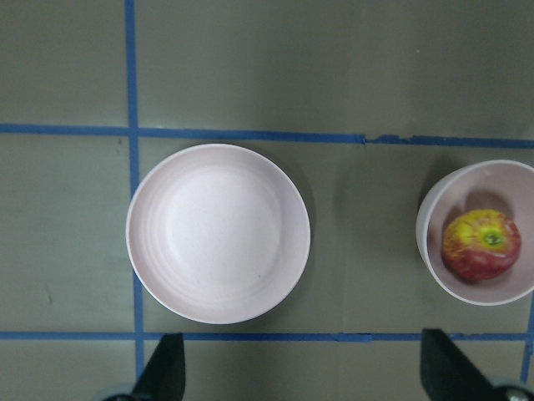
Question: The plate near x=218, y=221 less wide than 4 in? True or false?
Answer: False.

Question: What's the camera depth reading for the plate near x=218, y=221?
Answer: 17.5 in.

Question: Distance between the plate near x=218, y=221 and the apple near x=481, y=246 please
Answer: 11.1 in.

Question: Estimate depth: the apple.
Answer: 15.6 in.

